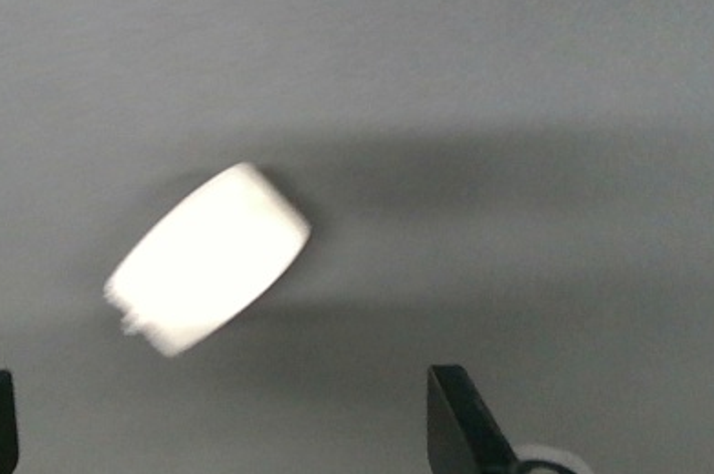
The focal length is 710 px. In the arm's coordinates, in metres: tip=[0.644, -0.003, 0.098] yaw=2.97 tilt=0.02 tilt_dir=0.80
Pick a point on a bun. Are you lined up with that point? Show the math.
Bun: at (207, 259)
Going straight down, the gripper lands at: (239, 313)
Error right in the picture: about -0.010 m
Error up in the picture: about 0.019 m
Picture right, in the arm's axes = (cos(yaw), sin(yaw)) = (cos(2.97), sin(2.97)) = (-0.985, 0.171)
Picture up, in the arm's axes = (-sin(yaw), cos(yaw)) = (-0.171, -0.985)
Move = error right * picture right + error up * picture up = -0.010 * (-0.985, 0.171) + 0.019 * (-0.171, -0.985) = (0.007, -0.020) m
Target = tip + move = (0.644, -0.003) + (0.007, -0.020) = (0.651, -0.023) m
Length of the move = sqrt(0.007^2 + (-0.020)^2) = 0.021 m
Lined up (within 0.02 m)? 0.021 >= 0.02, so no
